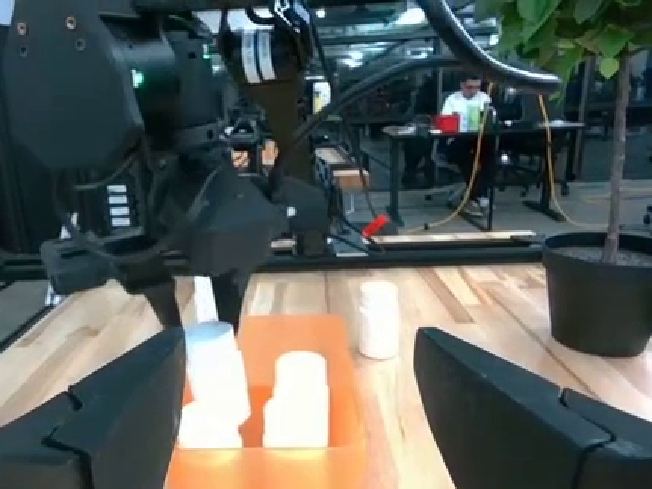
Measured end to end, the bottle near [380, 320] is approximately 79 millimeters.
For the bottle near [380, 320], the width is 40 millimeters.
Relative to the camera, the bottle near [380, 320] sits at a depth of 483 millimeters.
